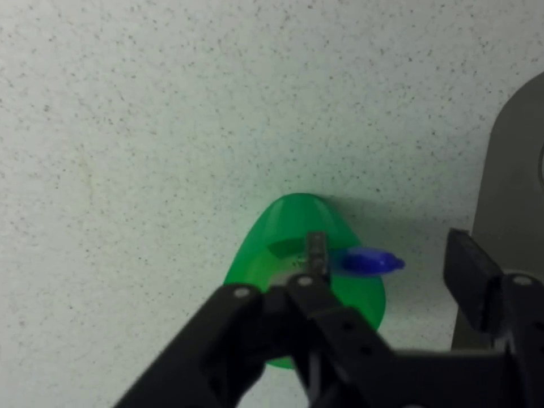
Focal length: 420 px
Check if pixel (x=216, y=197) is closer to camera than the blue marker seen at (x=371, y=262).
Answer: No
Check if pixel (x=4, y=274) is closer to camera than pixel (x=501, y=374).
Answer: No
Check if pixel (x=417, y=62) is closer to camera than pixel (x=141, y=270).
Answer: Yes
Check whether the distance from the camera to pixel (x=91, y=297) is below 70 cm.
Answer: Yes
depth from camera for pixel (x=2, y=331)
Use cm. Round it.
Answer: 31 cm
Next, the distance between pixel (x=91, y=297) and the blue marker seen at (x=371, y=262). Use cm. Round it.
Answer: 21 cm
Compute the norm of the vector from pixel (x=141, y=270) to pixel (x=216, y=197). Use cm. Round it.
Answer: 8 cm
